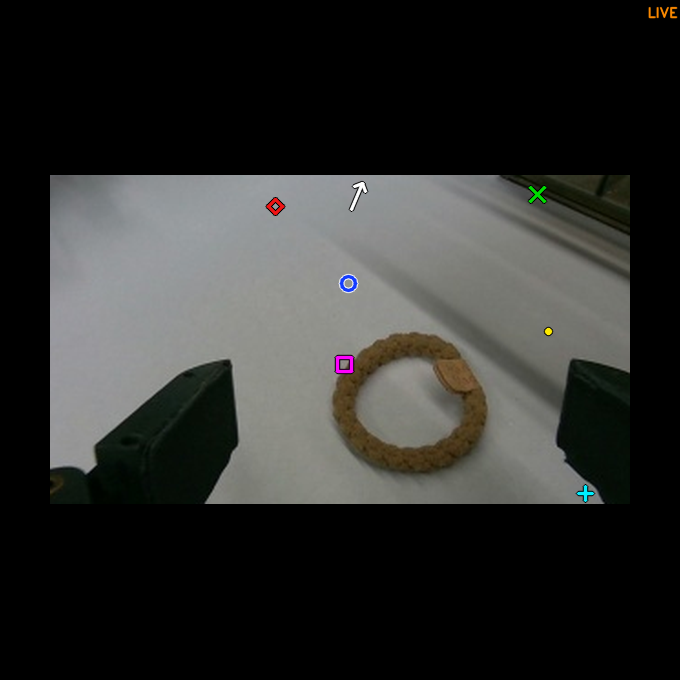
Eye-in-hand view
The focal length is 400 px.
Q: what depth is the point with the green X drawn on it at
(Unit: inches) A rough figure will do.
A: 8
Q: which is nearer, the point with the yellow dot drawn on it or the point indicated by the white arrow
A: point with the yellow dot drawn on it
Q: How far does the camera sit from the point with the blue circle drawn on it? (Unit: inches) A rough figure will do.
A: 8
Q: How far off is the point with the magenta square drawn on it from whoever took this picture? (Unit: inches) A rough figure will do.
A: 6
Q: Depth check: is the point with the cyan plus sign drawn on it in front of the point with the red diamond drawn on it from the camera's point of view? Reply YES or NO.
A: YES
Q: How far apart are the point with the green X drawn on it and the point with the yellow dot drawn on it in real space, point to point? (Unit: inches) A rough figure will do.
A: 3
